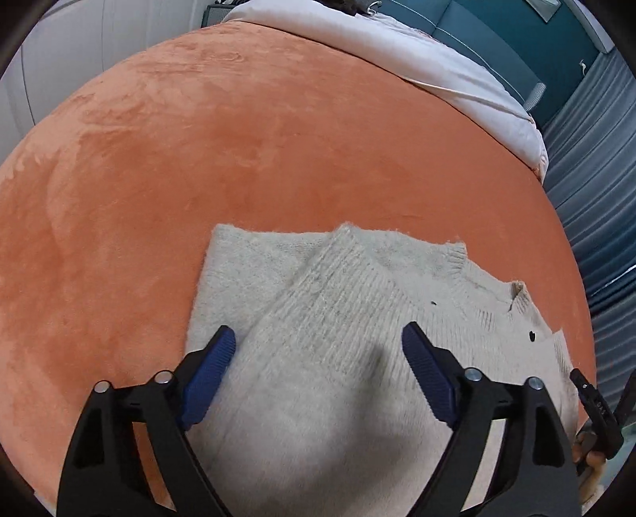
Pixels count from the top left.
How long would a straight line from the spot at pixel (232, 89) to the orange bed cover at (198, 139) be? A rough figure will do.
Measured in 3D, the distance from the spot at pixel (232, 89) to the orange bed cover at (198, 139) is 13 cm.
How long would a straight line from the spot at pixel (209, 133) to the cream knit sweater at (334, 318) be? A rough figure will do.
Measured in 3D, the distance from the spot at pixel (209, 133) to the cream knit sweater at (334, 318) is 20 cm.
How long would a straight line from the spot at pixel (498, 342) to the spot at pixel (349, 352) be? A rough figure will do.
Measured in 3D, the distance from the spot at pixel (498, 342) to the spot at pixel (349, 352) is 19 cm.
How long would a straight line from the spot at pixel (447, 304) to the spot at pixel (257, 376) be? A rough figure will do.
Measured in 3D, the distance from the spot at pixel (447, 304) to the spot at pixel (257, 376) is 17 cm.
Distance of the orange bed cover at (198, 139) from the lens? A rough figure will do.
Measured from the camera, the orange bed cover at (198, 139) is 19 cm away.
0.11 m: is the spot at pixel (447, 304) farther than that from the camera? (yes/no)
yes
